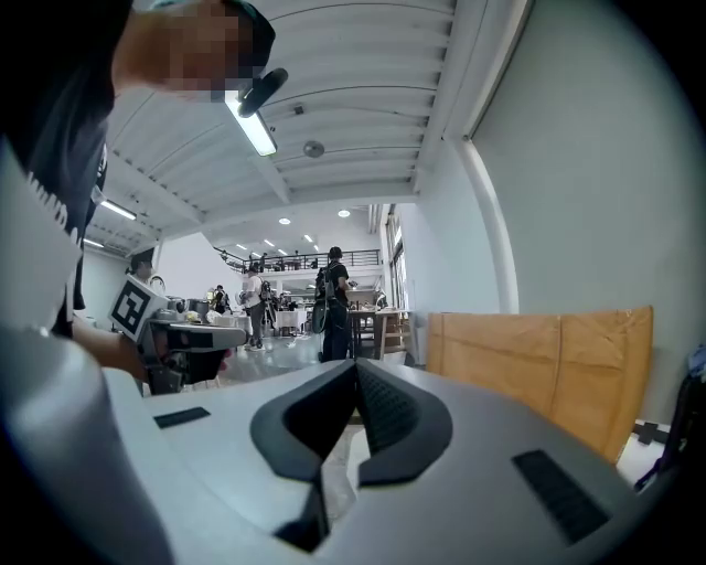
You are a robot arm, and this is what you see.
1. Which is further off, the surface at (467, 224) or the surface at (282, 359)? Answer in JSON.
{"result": "surface at (282, 359)"}
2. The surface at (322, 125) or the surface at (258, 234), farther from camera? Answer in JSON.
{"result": "surface at (258, 234)"}
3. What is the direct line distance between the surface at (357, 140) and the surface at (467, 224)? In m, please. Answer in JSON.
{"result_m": 1.48}
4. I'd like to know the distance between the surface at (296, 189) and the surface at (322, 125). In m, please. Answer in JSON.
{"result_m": 1.17}
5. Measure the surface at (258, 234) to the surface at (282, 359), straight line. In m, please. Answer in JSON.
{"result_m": 4.74}
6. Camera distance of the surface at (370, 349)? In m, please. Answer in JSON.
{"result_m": 2.70}
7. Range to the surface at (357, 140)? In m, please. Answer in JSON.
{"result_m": 1.57}
